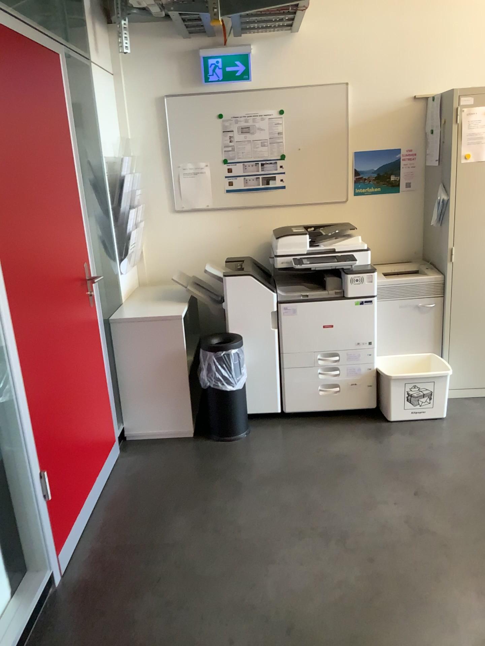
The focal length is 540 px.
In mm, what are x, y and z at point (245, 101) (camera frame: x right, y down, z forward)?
(24, -1407, 3506)

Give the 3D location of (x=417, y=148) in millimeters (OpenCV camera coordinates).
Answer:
(1170, -1115, 3576)

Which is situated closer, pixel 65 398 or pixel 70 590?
pixel 70 590

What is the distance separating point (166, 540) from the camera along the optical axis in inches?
92.5

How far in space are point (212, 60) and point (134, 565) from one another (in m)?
2.95

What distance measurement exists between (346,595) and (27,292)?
1641 millimetres

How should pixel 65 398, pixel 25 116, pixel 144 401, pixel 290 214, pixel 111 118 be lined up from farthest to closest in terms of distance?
1. pixel 290 214
2. pixel 111 118
3. pixel 144 401
4. pixel 65 398
5. pixel 25 116

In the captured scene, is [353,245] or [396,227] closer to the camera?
[353,245]

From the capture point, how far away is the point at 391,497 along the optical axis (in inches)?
100

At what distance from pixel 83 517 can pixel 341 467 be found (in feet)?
4.30

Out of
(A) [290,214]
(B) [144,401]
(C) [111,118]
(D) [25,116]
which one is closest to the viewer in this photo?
(D) [25,116]

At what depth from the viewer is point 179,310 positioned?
3082 millimetres

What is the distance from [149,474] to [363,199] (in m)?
2.28

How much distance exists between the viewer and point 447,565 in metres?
2.11

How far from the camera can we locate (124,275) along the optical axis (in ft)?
12.4

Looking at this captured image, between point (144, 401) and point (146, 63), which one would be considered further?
point (146, 63)

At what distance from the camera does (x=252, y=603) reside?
199cm

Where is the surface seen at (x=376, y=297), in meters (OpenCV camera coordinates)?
(0.83, -0.11, 3.29)

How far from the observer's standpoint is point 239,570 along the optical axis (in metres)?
2.15

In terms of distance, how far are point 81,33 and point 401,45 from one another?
6.46ft

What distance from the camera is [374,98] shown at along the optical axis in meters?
3.50

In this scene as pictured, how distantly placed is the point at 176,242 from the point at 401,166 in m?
1.62

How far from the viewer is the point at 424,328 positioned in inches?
135
